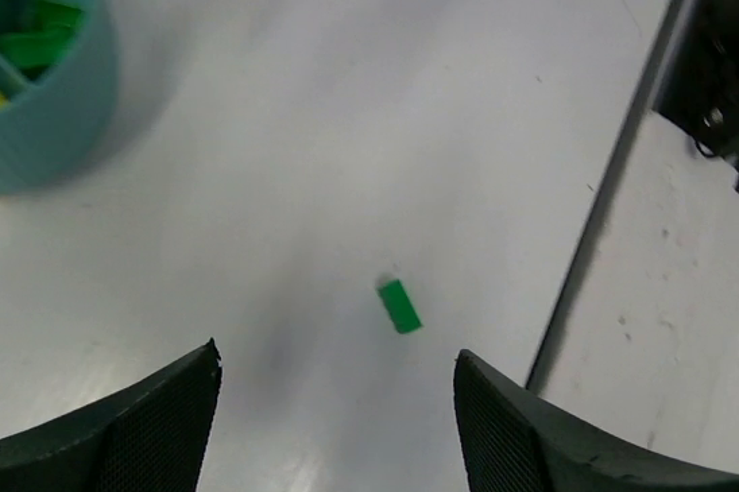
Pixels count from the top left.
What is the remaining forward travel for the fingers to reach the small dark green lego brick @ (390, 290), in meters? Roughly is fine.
0.12 meters
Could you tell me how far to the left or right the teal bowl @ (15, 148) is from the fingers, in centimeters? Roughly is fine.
Left 14 centimeters
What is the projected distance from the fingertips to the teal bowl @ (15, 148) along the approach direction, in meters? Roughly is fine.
0.10 meters
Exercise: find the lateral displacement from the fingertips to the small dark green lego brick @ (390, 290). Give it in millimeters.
Right 26 millimeters
